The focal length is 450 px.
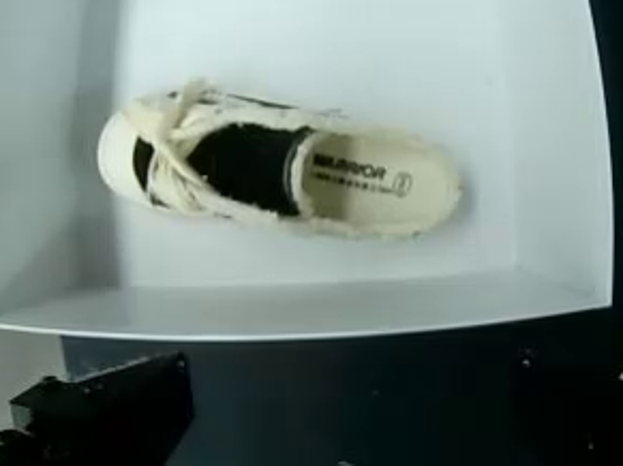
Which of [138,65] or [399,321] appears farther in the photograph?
[138,65]

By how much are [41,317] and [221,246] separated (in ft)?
0.494

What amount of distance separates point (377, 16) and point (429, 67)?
0.193 feet

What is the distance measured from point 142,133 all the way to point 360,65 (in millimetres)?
171

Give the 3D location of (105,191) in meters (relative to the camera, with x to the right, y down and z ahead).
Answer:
(-0.175, -0.033, 0.355)

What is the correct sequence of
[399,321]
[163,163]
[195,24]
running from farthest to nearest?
1. [195,24]
2. [163,163]
3. [399,321]

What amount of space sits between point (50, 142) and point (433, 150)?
298mm

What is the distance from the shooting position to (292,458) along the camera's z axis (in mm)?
360

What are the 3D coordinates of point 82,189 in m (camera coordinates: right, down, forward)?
(-0.200, -0.035, 0.357)

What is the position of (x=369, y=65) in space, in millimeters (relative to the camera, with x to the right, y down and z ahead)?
(43, -130, 331)

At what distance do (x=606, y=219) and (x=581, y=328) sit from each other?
7.33 inches

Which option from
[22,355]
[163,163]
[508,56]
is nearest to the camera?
[163,163]

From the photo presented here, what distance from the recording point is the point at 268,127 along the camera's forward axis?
269 millimetres

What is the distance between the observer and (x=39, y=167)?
12.05 inches

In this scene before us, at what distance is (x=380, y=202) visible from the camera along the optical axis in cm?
30.8

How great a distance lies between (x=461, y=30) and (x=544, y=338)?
0.870 feet

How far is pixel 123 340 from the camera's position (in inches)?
14.27

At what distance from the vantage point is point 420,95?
1.081 feet

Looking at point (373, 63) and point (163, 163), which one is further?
point (373, 63)

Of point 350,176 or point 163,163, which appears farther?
point 350,176

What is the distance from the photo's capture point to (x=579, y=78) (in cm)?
20.6

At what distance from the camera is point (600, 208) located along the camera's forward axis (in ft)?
0.647

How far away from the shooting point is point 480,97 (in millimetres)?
326
